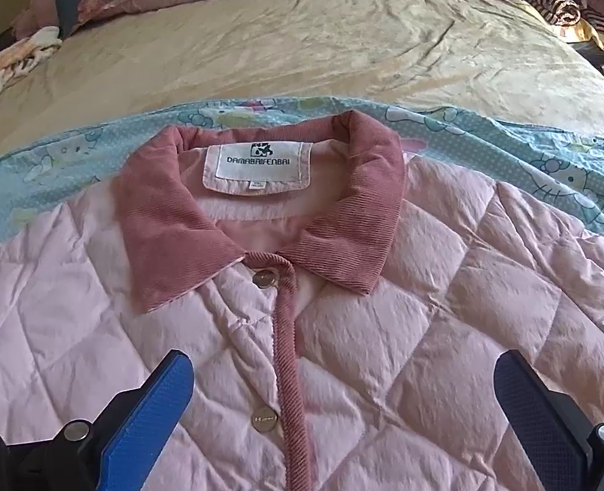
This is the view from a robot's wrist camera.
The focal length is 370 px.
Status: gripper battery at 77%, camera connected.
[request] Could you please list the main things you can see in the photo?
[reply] I can see a quilted jacket, a patterned blue cloth, a bed and the gripper's two fingers.
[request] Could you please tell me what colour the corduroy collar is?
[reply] The corduroy collar is dusty pink.
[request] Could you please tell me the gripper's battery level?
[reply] The gripper's battery level is 77%.
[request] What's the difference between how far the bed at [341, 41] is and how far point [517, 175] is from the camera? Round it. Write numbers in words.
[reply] twenty-four centimetres
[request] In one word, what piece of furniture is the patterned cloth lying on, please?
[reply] Bed
